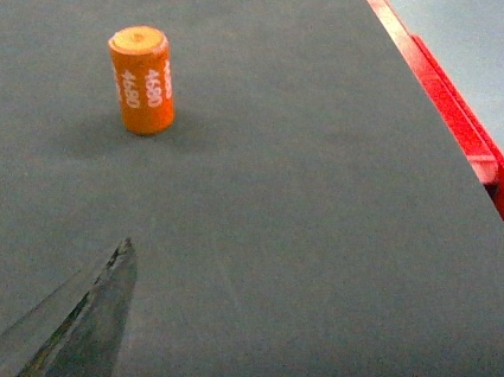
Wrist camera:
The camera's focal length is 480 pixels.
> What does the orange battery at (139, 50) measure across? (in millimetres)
It measures about 42 mm.
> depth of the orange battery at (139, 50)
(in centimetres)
About 34.9 cm.
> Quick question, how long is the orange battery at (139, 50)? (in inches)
Around 3.4 in, longest side.
